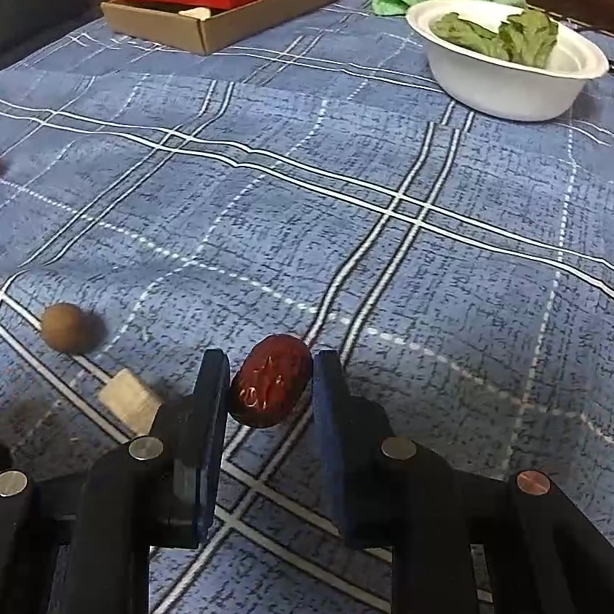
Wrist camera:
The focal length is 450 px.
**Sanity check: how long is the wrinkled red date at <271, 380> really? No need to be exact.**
approximately 1 in

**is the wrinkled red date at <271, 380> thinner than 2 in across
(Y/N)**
Y

